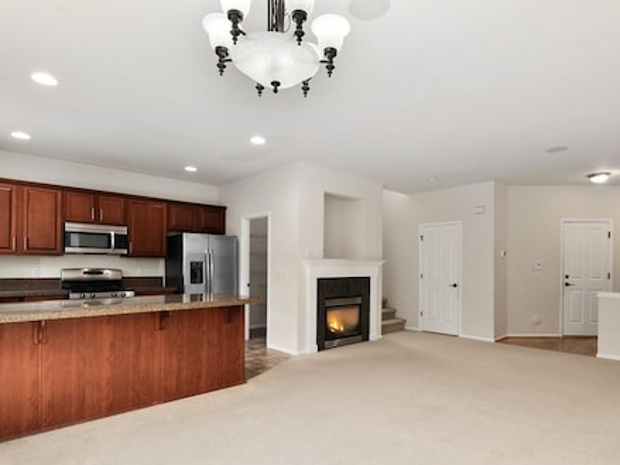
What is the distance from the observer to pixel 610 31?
226cm

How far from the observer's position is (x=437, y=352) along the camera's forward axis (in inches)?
207

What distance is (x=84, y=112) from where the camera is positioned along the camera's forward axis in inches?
152

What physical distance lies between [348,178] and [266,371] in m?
2.99

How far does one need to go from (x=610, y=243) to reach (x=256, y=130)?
6.20 m

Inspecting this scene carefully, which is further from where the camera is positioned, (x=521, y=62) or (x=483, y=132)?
(x=483, y=132)

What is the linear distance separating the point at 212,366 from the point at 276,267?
206cm

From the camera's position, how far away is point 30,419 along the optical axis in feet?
9.47

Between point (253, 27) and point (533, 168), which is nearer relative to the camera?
point (253, 27)

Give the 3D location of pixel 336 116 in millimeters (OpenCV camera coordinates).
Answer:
(266, -1064, 3755)

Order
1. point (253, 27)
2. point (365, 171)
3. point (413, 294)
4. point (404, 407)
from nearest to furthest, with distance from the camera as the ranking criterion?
1. point (253, 27)
2. point (404, 407)
3. point (365, 171)
4. point (413, 294)

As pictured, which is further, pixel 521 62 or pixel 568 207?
pixel 568 207

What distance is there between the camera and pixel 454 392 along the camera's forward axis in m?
3.59

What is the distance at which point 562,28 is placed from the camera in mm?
2260

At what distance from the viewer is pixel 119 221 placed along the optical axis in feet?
18.7

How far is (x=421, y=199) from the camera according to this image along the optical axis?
7.35 m

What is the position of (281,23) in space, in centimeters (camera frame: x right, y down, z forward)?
(-13, -103, 204)

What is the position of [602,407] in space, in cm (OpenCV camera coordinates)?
(247, 148, 312)

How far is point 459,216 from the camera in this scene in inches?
262

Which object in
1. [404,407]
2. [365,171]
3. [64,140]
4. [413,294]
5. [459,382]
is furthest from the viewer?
[413,294]

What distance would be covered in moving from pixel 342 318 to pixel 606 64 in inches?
168

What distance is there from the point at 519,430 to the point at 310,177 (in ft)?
12.4

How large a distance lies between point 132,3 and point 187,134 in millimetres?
2198
